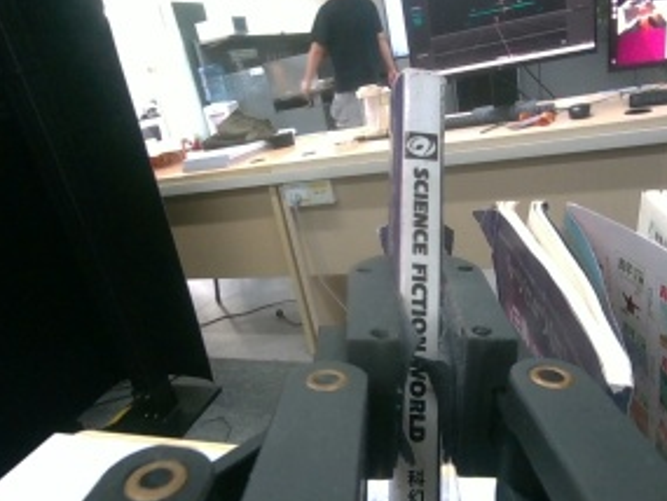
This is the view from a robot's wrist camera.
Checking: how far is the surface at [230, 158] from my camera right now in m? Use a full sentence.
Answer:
Judging by eye, the surface at [230, 158] is 1.80 meters from the camera.
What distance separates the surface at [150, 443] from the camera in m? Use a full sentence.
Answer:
The image puts the surface at [150, 443] at a depth of 0.60 meters.
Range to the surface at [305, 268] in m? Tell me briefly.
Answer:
The depth of the surface at [305, 268] is 1.80 meters.
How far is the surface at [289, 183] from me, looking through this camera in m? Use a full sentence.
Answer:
The surface at [289, 183] lies at roughly 1.67 meters from the camera.
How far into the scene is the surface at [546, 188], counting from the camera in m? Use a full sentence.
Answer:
The distance between the camera and the surface at [546, 188] comes out to 1.38 meters.
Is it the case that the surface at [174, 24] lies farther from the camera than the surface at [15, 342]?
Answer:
Yep.
